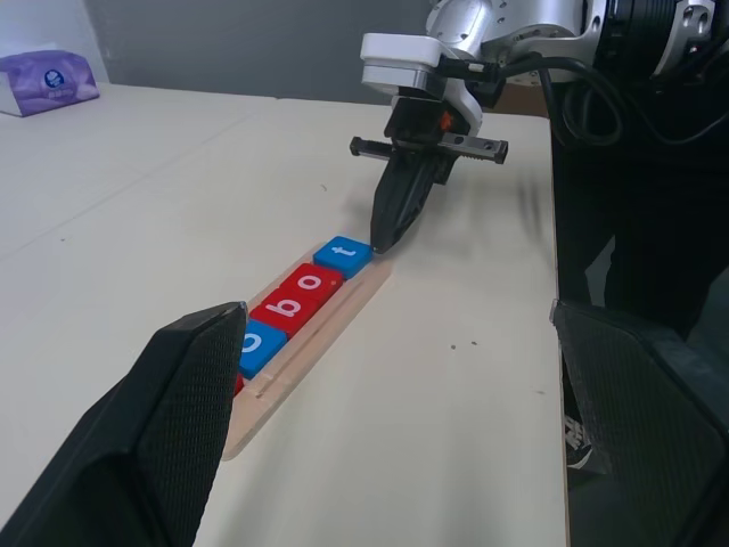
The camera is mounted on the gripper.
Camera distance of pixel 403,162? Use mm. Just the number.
322
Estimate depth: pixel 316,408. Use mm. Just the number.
223
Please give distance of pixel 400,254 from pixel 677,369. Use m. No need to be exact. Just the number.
0.27
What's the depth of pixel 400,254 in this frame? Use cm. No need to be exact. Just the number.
33
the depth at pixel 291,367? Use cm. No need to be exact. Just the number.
24
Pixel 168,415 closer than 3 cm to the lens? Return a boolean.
false
